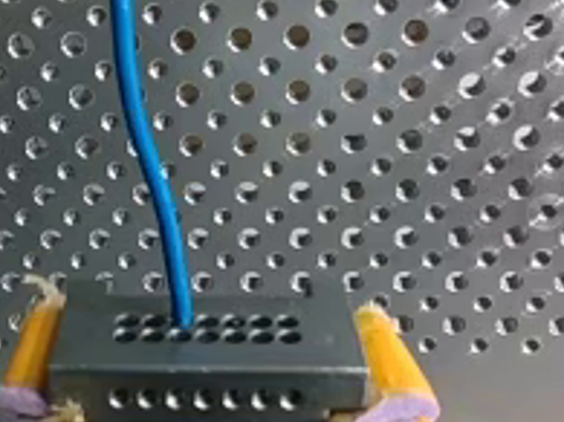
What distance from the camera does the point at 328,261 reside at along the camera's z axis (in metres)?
0.34

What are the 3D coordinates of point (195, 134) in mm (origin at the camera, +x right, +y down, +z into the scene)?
(-31, -28, 312)

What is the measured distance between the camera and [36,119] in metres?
0.31

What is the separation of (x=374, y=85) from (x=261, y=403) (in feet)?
0.67

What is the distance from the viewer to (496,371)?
0.35m

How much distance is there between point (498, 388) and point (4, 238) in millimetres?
205

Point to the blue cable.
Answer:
(140, 93)

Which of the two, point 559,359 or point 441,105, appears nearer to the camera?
point 441,105

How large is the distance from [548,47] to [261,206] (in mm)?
111

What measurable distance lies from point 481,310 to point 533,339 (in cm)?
2.4

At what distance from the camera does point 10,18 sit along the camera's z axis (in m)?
0.29

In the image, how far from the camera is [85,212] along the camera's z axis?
0.33m

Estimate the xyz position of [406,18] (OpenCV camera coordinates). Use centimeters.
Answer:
(4.0, -6.3, 29.1)

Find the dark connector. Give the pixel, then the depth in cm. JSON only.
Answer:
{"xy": [212, 380], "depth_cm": 11.0}

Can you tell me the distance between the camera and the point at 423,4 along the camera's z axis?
0.948 ft

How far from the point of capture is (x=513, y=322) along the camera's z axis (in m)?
0.34

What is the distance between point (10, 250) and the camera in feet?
1.11

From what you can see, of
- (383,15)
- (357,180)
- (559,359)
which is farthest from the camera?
(559,359)

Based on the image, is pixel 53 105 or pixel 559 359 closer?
pixel 53 105
